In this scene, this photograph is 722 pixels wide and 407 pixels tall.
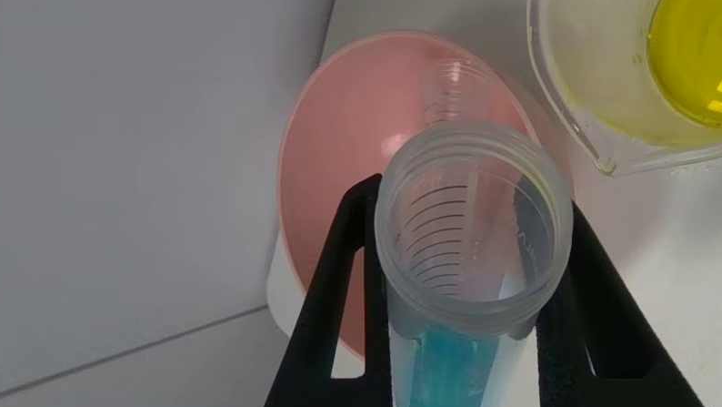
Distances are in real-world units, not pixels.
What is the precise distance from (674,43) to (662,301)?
11.3 cm

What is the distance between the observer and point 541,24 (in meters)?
0.169

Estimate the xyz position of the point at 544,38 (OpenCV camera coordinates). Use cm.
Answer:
(5.4, -4.8, 16.9)

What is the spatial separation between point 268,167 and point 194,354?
0.146 meters

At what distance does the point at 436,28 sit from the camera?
0.312 meters

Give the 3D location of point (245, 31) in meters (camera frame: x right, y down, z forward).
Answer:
(-0.061, -0.092, 0.322)

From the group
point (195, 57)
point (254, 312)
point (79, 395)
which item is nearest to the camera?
point (195, 57)

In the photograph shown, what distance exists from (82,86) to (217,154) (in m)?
0.089

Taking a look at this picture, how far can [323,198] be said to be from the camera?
31.0cm

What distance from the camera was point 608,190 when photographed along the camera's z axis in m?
0.266

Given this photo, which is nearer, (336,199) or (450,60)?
(450,60)

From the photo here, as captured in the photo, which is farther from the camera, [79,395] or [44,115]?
[79,395]

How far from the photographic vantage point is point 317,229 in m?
0.310

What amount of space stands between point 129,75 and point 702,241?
0.270 metres

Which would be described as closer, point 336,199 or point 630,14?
point 630,14

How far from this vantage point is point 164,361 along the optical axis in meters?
0.398

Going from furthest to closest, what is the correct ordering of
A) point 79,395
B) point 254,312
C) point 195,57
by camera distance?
point 254,312 > point 79,395 > point 195,57

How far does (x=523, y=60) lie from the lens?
282mm

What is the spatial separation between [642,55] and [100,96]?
0.797 feet

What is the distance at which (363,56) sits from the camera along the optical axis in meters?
0.256

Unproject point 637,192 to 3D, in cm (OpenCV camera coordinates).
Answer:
(12.6, -0.5, 25.7)

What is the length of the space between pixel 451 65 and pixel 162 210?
19.0 centimetres

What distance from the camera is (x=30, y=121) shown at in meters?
0.263
